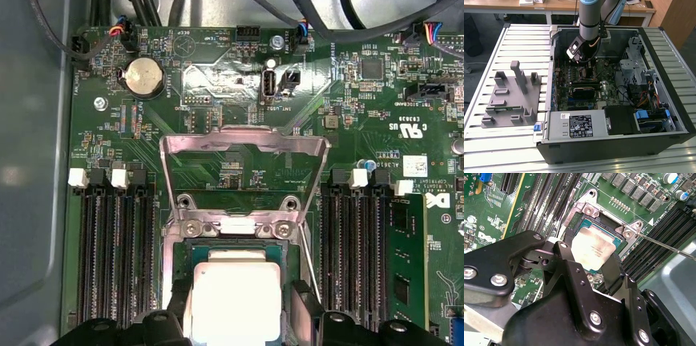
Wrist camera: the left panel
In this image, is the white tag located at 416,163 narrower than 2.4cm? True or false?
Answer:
True
